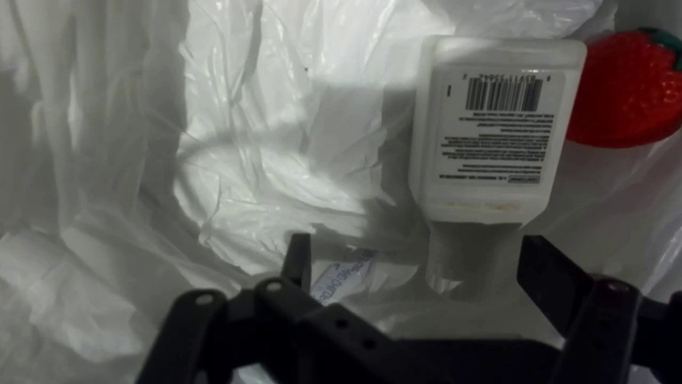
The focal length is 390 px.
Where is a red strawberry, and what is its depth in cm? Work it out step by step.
Position in the image: (623, 96)
Edge pixels: (624, 31), (624, 148)
Size in pixels = 148 − 31 = 117 px
Physical size ≈ 4.3 cm
Depth = focal length × physical size ÷ size in pixels = 390 × 4.3 ÷ 117 = 14.3 cm
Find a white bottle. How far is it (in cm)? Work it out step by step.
Position in the image: (489, 139)
Edge pixels: (488, 223), (504, 40)
Size in pixels = √((504 − 488)² + (223 − 40)²) = 184 px
Physical size ≈ 7.1 cm
Depth = focal length × physical size ÷ size in pixels = 390 × 7.1 ÷ 184 = 15.0 cm
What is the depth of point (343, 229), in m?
0.191
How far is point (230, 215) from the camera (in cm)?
19.2
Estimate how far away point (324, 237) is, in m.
0.192
